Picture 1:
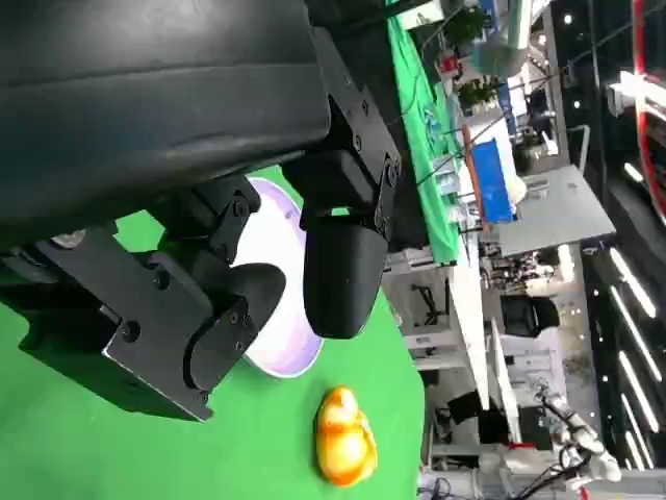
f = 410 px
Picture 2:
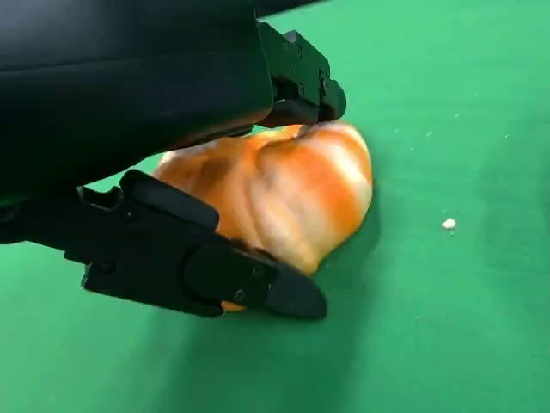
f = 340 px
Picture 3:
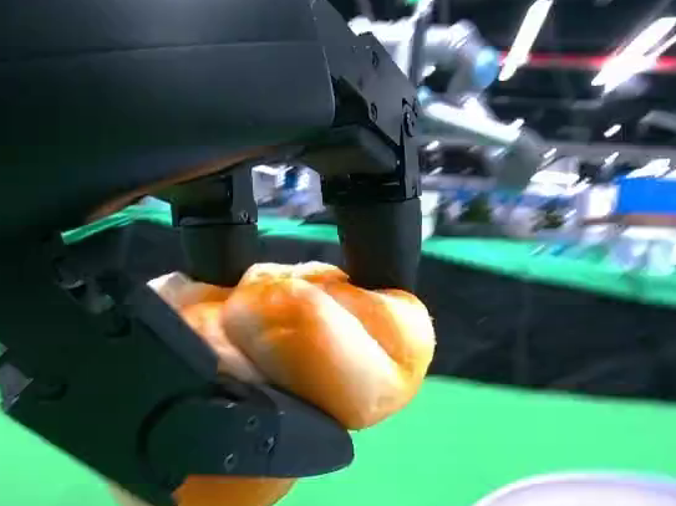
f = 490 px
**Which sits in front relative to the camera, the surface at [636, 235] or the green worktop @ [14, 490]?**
the green worktop @ [14, 490]

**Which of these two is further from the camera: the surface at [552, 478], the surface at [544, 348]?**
the surface at [544, 348]

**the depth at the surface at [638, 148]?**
489cm

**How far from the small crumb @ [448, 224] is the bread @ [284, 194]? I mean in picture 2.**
6cm

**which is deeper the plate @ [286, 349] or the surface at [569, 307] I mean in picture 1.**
the surface at [569, 307]

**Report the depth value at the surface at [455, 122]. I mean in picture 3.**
125cm

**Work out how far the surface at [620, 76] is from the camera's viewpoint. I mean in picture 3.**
484cm

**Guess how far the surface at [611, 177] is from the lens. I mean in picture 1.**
494cm

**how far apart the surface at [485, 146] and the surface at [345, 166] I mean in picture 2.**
7cm

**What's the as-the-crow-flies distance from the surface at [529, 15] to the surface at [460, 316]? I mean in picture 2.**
21cm

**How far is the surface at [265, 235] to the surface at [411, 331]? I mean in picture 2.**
6cm

